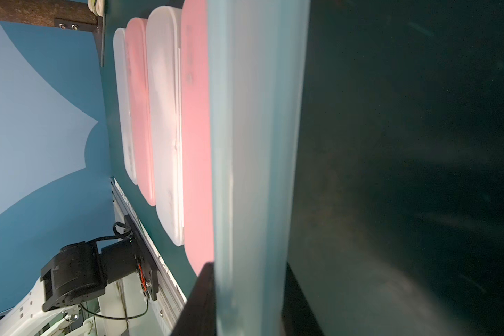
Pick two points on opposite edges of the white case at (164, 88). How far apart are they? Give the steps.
True span ≈ 20.8 cm
Edges: (163, 6), (166, 230)
Apparent span = sqrt((166 - 163)^2 + (230 - 6)^2) = 224 px
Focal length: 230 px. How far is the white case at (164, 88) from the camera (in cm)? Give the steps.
Distance from the camera = focal length * true span / apparent span = 230 * 20.8 / 224 = 21.4 cm
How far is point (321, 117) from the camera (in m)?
0.109
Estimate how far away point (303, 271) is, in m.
0.130
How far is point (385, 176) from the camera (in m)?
0.090
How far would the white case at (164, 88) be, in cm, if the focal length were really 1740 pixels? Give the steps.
Distance from the camera = focal length * true span / apparent span = 1740 * 20.8 / 224 = 161.6 cm
